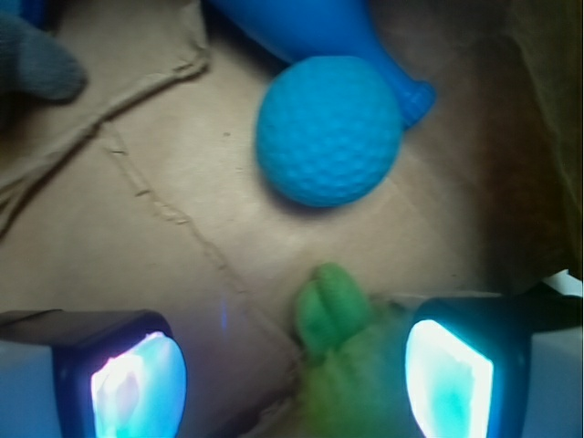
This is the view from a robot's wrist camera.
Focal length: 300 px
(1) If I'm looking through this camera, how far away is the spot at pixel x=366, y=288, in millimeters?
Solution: 104 millimeters
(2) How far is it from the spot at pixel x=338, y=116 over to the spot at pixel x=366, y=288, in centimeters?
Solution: 6.1 centimeters
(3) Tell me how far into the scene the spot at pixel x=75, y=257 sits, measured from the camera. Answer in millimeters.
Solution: 96 millimeters
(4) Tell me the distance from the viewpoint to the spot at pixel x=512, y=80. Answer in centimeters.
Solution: 7.7 centimeters
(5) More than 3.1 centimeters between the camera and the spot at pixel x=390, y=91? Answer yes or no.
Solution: yes
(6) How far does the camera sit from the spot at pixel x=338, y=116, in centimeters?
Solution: 7.2 centimeters
